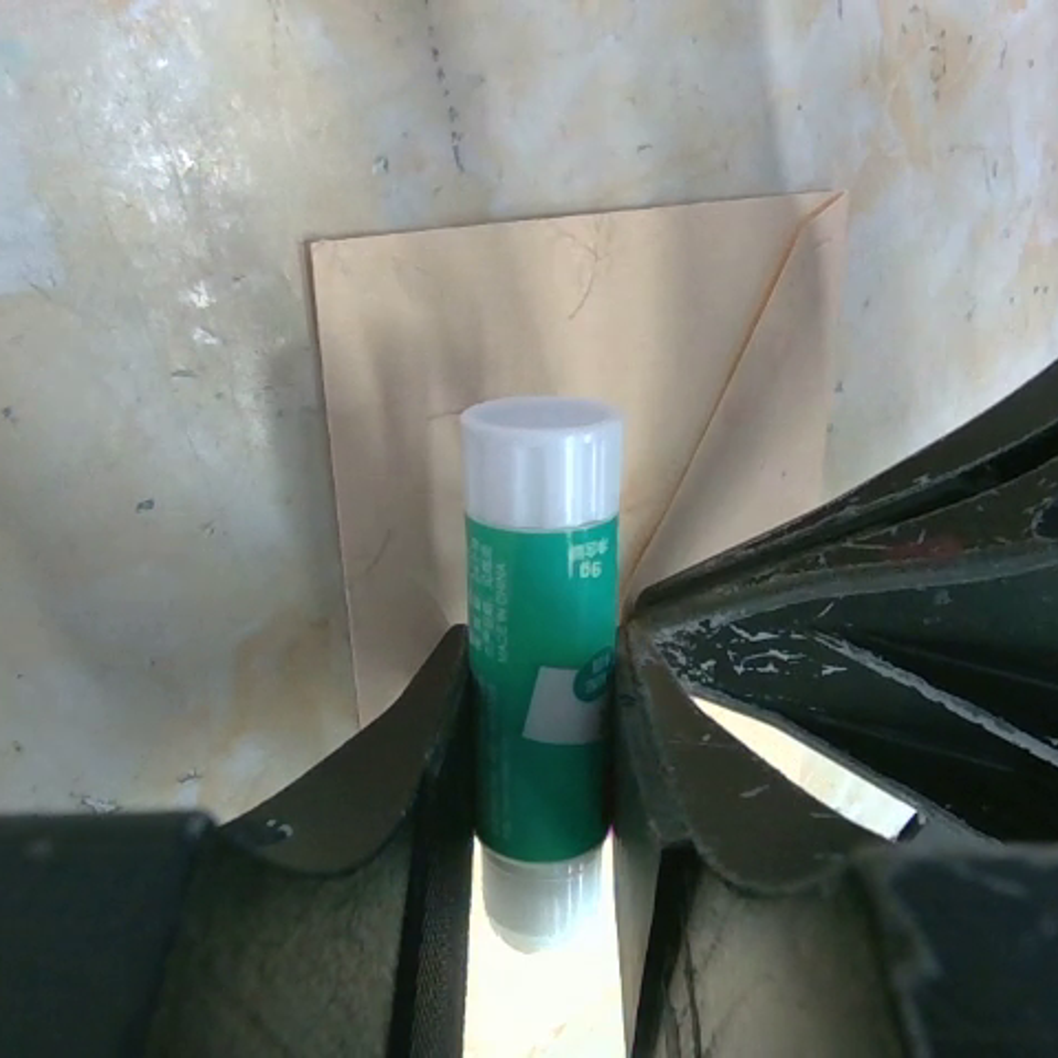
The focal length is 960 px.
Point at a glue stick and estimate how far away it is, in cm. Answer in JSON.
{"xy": [541, 441], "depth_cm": 10.8}
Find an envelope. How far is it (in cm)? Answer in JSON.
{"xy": [657, 309], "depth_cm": 16.0}
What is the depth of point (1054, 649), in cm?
13.6
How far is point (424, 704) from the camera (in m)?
0.113
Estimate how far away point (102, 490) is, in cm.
11.2
